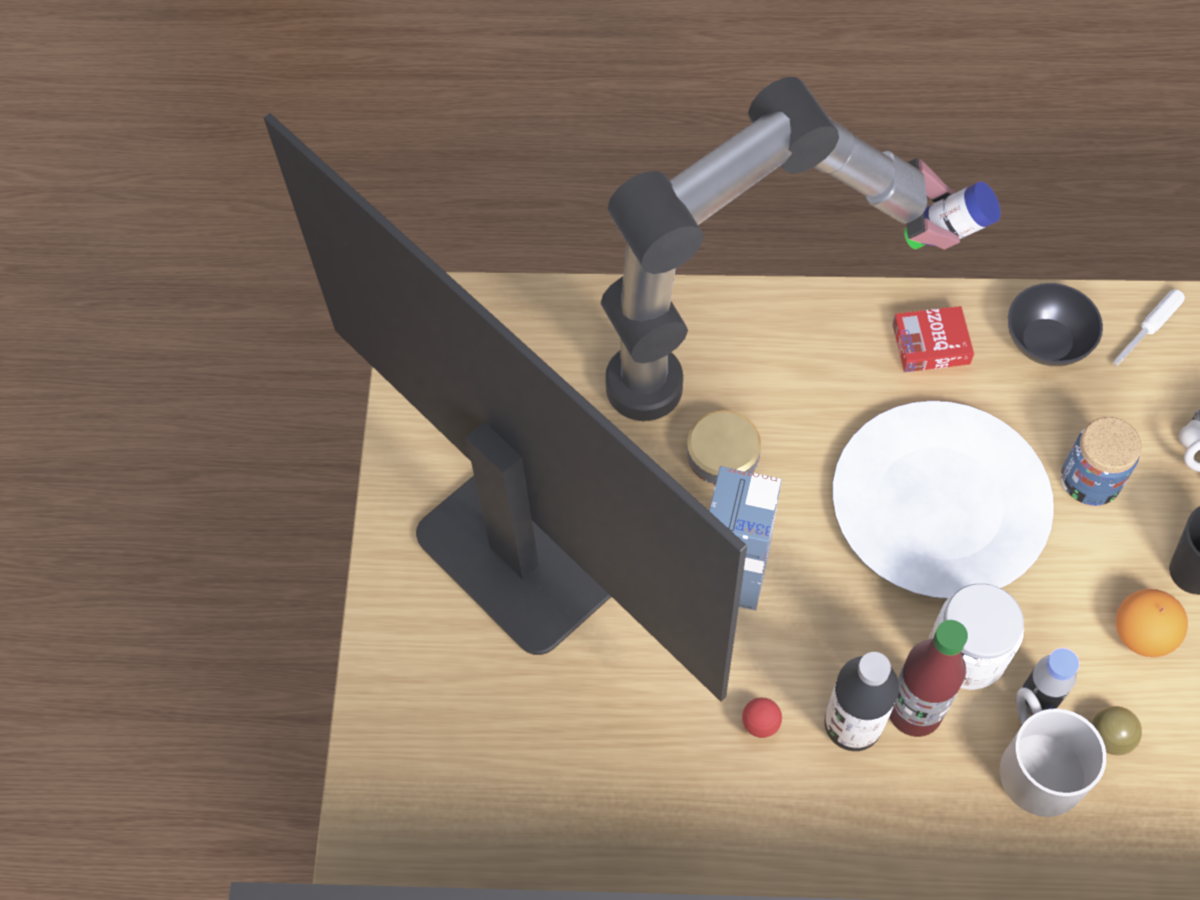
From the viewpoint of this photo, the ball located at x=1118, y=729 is 1.6 m away.
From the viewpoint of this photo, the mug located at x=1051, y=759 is 1.7 m away.
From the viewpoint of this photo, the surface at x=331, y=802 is 1.7 m away.
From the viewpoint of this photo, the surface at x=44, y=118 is 3.0 m away.
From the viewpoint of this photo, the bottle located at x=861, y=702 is 1.6 m away.
